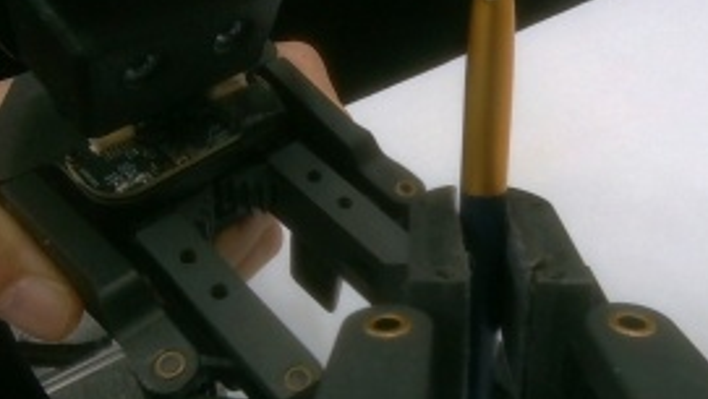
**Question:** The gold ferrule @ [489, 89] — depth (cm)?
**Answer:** 8.6 centimeters

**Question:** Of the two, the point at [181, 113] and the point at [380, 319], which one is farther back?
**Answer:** the point at [181, 113]

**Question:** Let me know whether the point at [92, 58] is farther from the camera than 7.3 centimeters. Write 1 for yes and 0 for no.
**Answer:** 1

